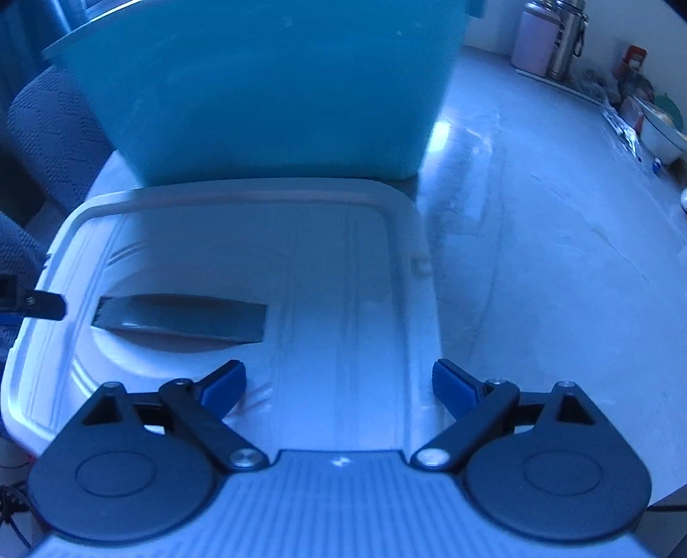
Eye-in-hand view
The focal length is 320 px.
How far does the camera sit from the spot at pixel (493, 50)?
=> 533 mm
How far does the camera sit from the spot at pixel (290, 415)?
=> 132 mm
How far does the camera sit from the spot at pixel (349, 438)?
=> 127 mm
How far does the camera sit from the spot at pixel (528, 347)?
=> 181 mm
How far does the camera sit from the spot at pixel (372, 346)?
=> 147 mm
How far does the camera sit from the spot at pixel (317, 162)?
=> 236 mm
